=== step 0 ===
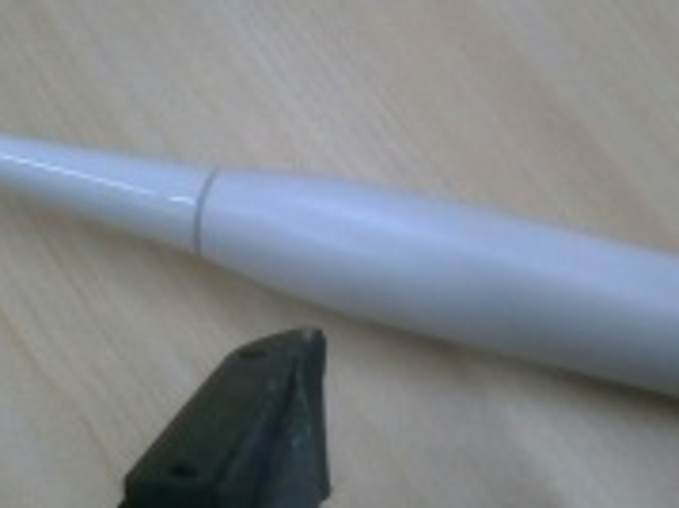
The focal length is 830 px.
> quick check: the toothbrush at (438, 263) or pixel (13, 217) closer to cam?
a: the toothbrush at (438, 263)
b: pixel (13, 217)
a: the toothbrush at (438, 263)
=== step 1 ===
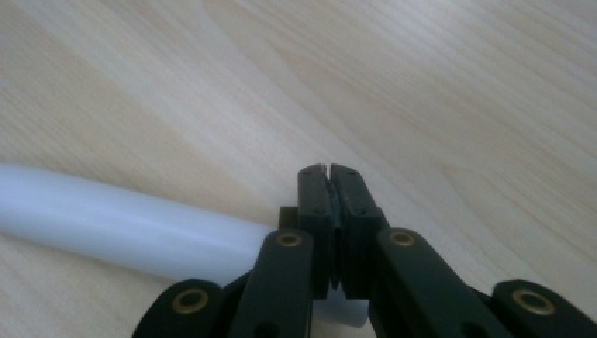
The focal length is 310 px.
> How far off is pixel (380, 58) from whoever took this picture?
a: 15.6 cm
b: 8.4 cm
a: 15.6 cm
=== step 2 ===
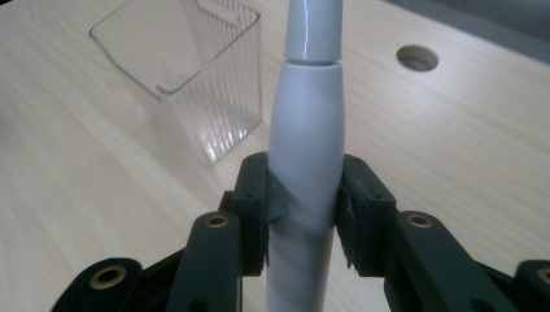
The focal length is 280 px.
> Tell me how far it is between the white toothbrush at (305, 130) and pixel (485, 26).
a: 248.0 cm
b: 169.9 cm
b: 169.9 cm
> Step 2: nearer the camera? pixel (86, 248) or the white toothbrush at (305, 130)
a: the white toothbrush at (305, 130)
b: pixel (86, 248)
a: the white toothbrush at (305, 130)
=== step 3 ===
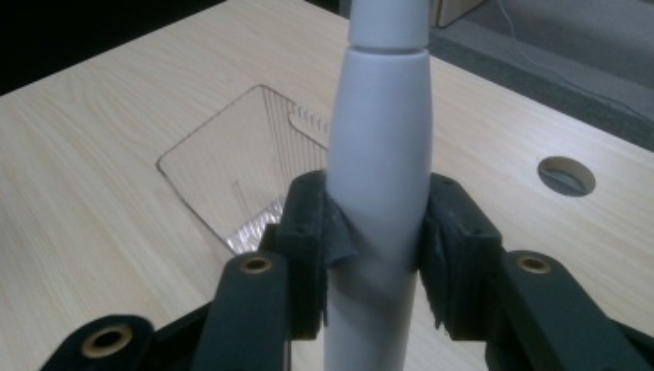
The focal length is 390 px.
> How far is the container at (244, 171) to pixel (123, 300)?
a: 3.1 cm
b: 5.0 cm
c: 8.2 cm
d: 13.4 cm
d: 13.4 cm
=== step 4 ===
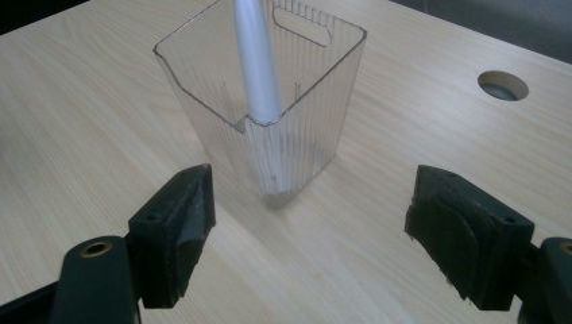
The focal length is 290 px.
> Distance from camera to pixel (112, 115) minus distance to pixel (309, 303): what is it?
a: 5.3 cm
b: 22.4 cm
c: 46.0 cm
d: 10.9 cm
d: 10.9 cm
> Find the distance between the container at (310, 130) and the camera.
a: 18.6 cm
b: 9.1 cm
a: 18.6 cm
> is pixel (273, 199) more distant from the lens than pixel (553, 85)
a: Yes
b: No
b: No
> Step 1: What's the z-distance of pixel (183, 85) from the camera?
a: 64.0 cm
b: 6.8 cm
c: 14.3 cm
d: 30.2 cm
c: 14.3 cm
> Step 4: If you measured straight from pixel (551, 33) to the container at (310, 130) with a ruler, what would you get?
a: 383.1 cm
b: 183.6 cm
b: 183.6 cm
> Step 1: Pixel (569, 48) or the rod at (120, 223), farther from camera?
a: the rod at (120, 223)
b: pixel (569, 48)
b: pixel (569, 48)
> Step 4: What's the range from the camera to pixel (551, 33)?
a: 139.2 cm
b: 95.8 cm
a: 139.2 cm
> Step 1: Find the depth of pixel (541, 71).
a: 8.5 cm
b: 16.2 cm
b: 16.2 cm
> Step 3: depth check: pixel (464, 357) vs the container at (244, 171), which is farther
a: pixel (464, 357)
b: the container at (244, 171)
b: the container at (244, 171)
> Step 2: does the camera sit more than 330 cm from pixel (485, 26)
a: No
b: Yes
a: No
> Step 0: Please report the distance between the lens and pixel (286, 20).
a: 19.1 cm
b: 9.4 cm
a: 19.1 cm
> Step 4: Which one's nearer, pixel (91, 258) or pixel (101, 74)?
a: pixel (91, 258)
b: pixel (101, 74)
a: pixel (91, 258)
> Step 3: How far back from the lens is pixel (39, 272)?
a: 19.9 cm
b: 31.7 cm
b: 31.7 cm
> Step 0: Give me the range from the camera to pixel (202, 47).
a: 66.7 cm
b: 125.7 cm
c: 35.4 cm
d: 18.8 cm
d: 18.8 cm
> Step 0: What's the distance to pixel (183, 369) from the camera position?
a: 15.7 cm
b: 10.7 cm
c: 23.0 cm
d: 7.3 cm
a: 15.7 cm
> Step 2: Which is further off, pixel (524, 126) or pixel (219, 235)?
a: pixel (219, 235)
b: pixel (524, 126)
b: pixel (524, 126)
